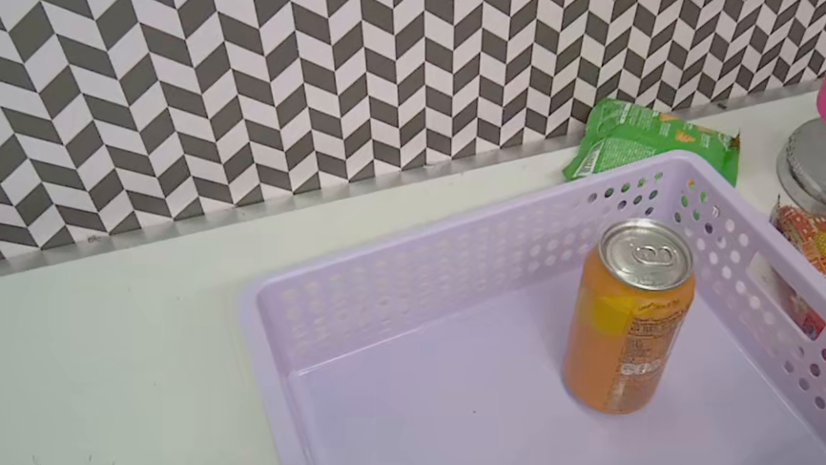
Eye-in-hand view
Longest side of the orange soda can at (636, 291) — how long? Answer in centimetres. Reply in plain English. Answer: Judging from the image, the orange soda can at (636, 291) is about 11.9 centimeters long.
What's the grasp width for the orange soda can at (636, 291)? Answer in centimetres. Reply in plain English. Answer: Edge to edge, the orange soda can at (636, 291) spans 5.8 centimeters.
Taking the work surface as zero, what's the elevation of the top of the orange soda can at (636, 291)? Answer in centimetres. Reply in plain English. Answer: Measured up from the work surface, the highest point of the orange soda can at (636, 291) is at 11.4 centimeters.
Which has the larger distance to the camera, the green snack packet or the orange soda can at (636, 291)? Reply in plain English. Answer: Out of the green snack packet and the orange soda can at (636, 291), the one further from the camera is the green snack packet.
